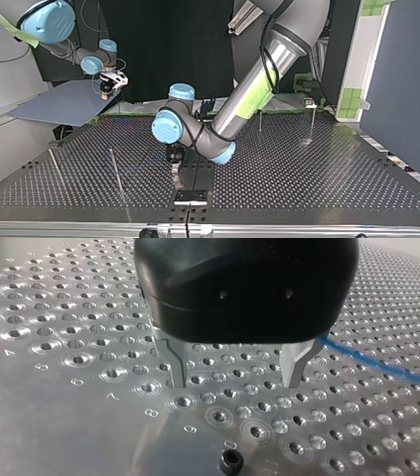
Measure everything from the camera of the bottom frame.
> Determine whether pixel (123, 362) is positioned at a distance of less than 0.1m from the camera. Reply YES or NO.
NO
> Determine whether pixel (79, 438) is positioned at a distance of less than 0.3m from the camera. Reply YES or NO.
YES
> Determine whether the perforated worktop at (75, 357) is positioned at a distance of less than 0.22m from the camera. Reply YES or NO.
YES
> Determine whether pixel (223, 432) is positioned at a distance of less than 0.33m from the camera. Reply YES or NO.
YES
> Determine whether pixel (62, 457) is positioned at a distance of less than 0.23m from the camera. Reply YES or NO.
YES
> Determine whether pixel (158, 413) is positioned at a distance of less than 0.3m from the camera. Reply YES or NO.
YES
